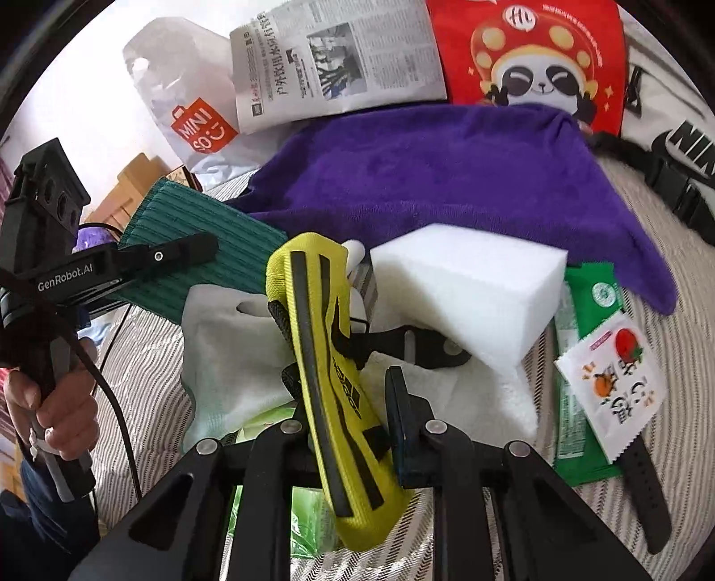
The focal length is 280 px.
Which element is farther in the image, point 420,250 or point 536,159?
point 536,159

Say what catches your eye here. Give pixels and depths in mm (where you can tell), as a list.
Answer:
- yellow padded sleeve [330,385]: 75 mm
- white foam block [474,291]: 94 mm
- white cloth [231,349]: 132 mm
- cable [116,402]

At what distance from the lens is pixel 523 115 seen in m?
0.209

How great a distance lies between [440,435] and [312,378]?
0.135 ft

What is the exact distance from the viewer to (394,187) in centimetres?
22.5

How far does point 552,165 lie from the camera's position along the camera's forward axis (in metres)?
0.189

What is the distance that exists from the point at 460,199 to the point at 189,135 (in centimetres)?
38.8

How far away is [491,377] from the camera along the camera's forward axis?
0.112 m

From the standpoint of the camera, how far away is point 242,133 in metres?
0.281

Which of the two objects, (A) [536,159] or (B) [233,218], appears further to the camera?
(A) [536,159]

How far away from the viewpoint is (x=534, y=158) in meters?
0.201

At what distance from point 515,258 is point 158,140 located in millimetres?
958

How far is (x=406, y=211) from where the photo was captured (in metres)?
0.154

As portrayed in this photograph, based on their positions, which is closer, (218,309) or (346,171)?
(218,309)

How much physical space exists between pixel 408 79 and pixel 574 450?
37.3 centimetres

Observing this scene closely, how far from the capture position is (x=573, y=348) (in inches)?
4.19

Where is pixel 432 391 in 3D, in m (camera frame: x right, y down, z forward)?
(0.031, 0.039, 0.115)

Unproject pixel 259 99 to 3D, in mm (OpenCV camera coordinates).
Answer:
(-136, -266, 266)
